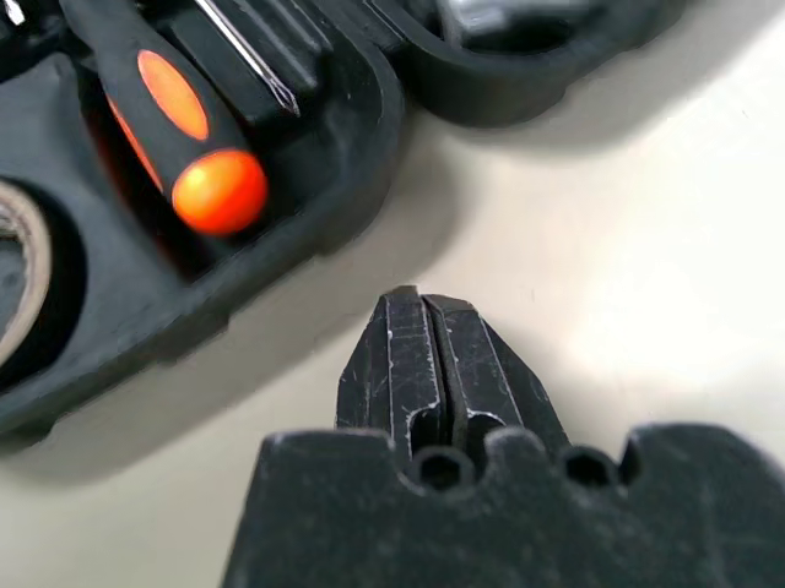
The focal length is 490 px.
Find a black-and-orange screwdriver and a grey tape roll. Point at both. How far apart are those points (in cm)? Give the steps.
Black-and-orange screwdriver: at (184, 134), depth ≈ 10.9 cm
Grey tape roll: at (22, 223), depth ≈ 10.6 cm
Difference across the image ≈ 4.0 cm
Depth difference = 10.9 - 10.6 = 0.3 cm
Total distance = sqrt(difference across the image^2 + depth difference^2) = sqrt(4.0^2 + 0.3^2) = 4.0 cm
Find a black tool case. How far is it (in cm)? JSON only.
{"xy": [149, 288], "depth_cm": 9.9}
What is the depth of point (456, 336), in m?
0.081
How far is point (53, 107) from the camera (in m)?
0.118
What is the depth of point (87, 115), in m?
0.117
